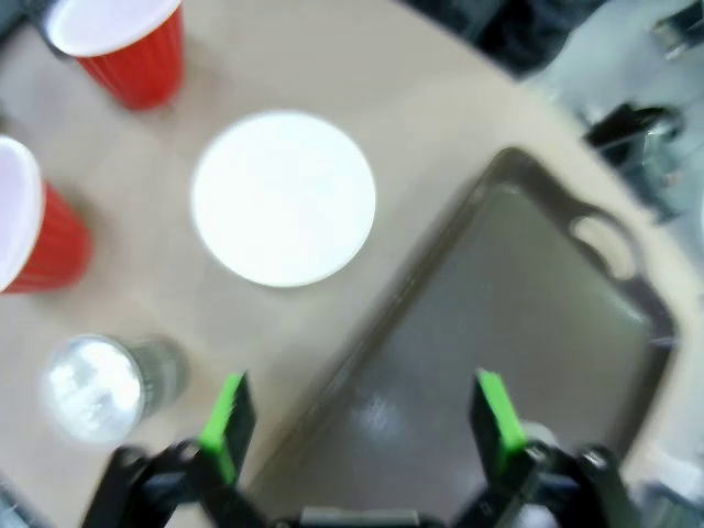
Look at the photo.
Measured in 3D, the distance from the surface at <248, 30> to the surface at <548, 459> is 37.6 cm.
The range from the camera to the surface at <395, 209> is 30.3 cm.
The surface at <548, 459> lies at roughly 8.7 cm from the camera.
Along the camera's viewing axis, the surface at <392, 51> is 32.5 cm out.
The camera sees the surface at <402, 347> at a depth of 28.7 cm.
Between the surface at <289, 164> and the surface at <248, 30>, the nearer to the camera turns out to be the surface at <289, 164>.
